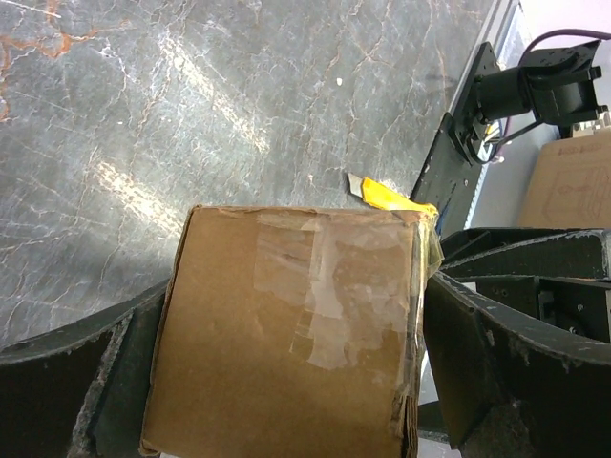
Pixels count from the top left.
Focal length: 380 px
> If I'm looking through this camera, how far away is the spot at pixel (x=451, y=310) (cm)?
Its depth is about 11.4 centimetres.
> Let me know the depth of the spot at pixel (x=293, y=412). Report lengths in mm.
Maybe 98 millimetres.
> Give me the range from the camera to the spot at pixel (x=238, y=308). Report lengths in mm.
About 108 millimetres.
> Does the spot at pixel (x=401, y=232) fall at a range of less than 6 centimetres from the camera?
No
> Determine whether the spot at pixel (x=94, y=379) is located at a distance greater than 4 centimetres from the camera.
Yes
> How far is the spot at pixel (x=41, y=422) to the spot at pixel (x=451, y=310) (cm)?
Roughly 10.3 centimetres in a straight line.
